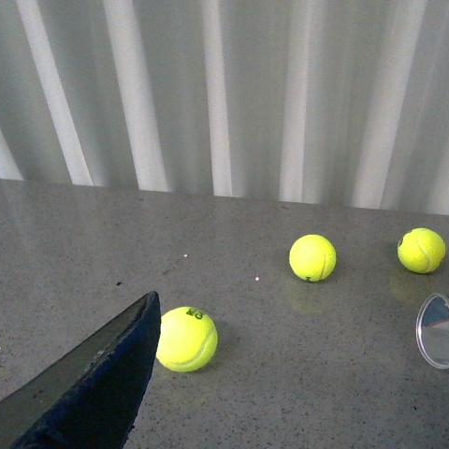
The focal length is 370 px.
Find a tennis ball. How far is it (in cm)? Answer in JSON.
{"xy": [187, 343], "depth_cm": 37.5}
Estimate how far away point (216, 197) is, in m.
0.758
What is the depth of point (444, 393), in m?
0.397
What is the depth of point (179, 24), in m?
0.615
